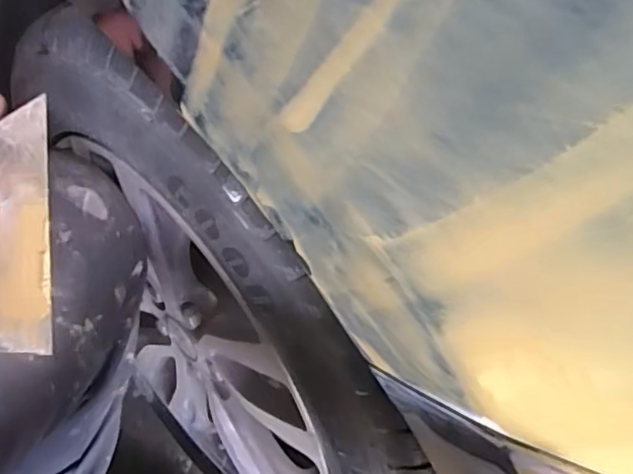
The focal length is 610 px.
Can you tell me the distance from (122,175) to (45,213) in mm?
127

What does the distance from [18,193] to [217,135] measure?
15.8 centimetres

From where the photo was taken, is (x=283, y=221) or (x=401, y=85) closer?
(x=401, y=85)

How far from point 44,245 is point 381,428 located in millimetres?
223

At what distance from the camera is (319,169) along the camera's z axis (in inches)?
8.73

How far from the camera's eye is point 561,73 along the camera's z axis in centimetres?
16.1

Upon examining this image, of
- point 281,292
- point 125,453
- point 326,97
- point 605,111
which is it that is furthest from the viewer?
point 125,453

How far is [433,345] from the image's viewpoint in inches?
8.95

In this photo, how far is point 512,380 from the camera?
21.4 centimetres

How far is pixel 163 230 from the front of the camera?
0.465 meters

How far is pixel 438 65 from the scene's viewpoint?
0.179m

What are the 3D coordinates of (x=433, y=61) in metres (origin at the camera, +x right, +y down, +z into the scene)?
(0.030, -0.046, 0.179)

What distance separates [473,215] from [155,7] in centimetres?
14.4

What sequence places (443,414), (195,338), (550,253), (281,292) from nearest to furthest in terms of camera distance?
(550,253) → (443,414) → (281,292) → (195,338)

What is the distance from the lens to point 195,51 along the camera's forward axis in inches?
9.35

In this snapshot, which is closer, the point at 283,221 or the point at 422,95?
the point at 422,95

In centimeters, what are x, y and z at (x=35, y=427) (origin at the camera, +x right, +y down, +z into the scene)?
(-21.6, 14.7, 43.1)

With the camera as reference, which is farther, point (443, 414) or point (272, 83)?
point (443, 414)

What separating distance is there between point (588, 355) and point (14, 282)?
297 millimetres

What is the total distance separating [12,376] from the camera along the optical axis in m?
0.395

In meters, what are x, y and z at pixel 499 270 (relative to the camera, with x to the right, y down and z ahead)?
(0.054, 0.011, 0.196)

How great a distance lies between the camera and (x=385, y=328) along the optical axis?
242mm

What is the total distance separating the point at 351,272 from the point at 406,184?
0.050m
